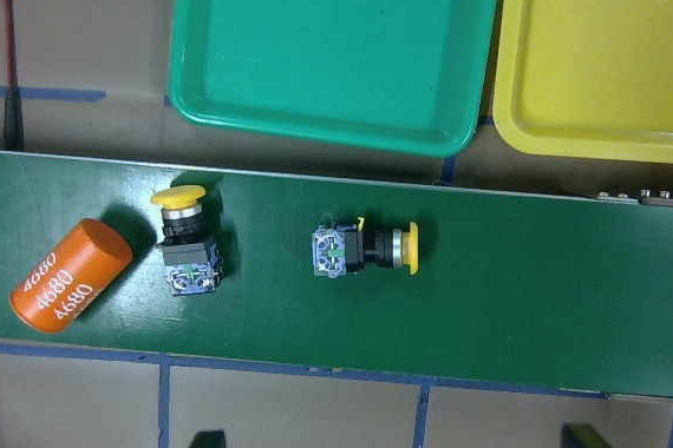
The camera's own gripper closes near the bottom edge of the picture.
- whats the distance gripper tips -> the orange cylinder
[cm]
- From the end effector fingertips to the orange cylinder it is 30.9 cm.
